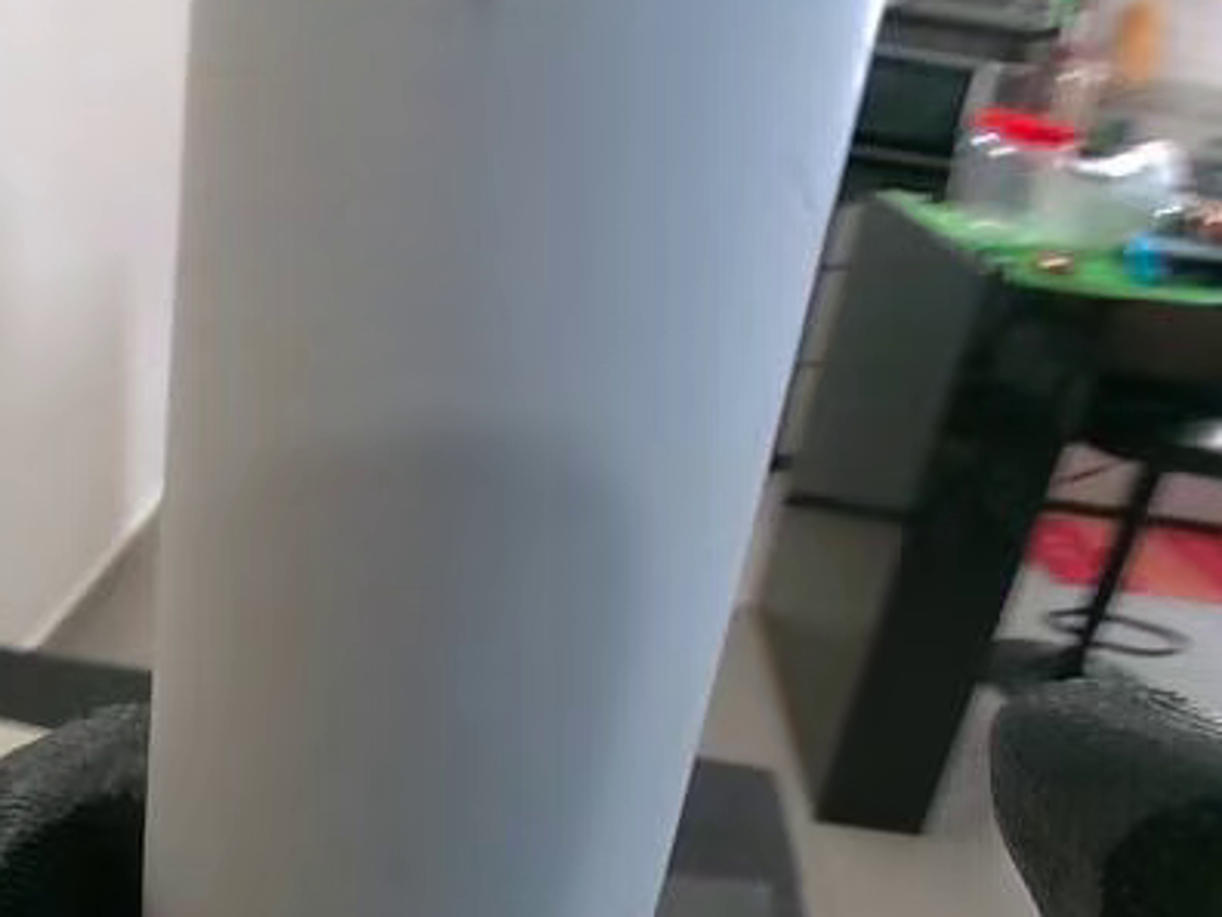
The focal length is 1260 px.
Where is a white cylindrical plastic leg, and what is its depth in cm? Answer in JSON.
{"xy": [523, 103], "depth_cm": 5.4}
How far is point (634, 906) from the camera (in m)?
0.071
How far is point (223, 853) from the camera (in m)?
0.065
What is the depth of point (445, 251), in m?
0.056
